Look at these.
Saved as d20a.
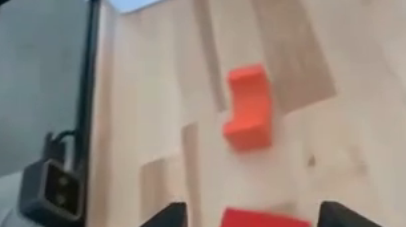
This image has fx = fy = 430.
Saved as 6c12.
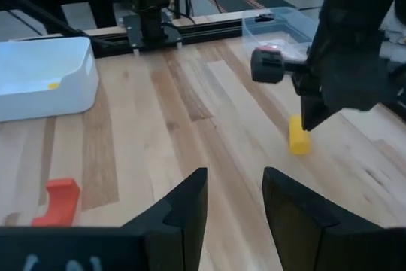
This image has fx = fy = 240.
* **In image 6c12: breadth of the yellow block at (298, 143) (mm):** 30
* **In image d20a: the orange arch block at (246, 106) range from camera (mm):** 346
